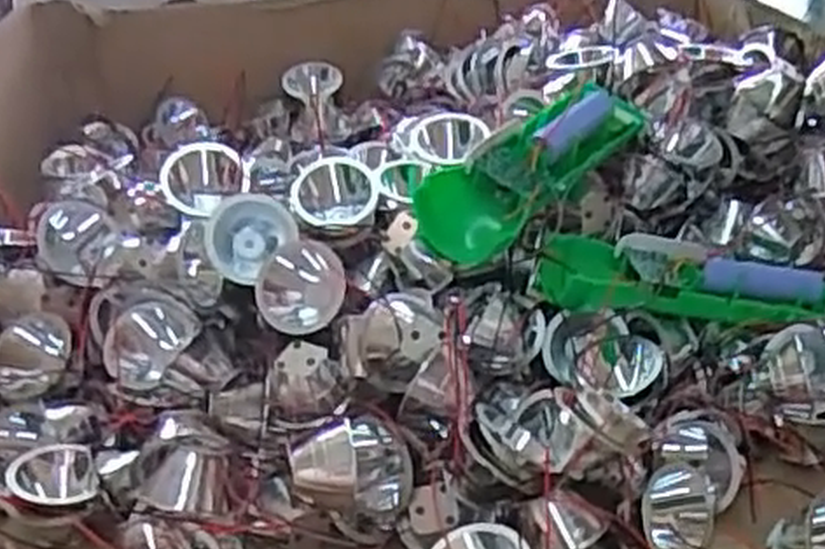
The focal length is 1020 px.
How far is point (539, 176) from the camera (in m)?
0.512
